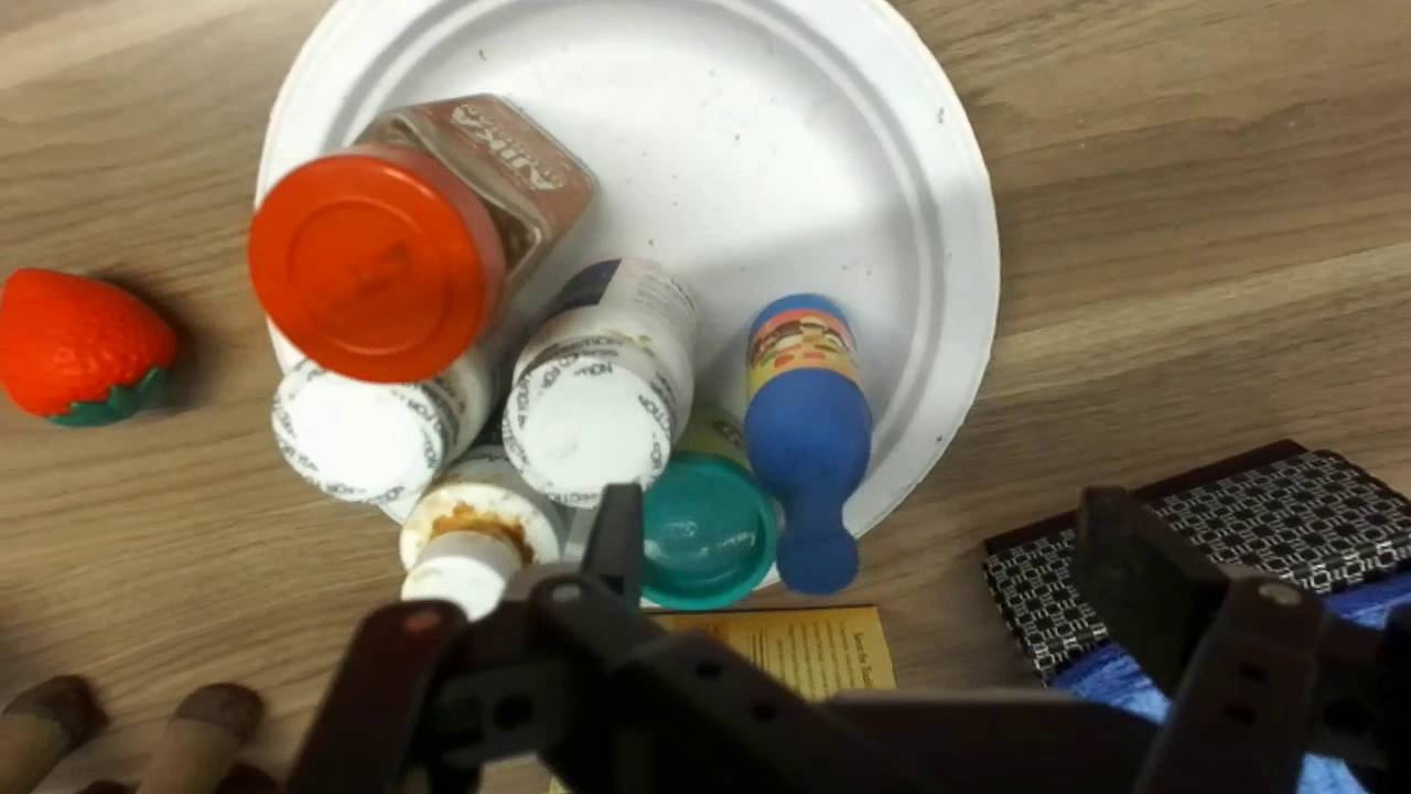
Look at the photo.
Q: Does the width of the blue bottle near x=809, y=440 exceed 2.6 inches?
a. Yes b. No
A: b
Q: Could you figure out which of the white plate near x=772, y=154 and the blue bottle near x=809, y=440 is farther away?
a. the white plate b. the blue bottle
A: a
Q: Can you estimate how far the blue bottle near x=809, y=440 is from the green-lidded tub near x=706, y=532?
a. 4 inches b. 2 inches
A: b
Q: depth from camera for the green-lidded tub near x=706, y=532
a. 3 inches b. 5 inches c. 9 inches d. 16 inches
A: c
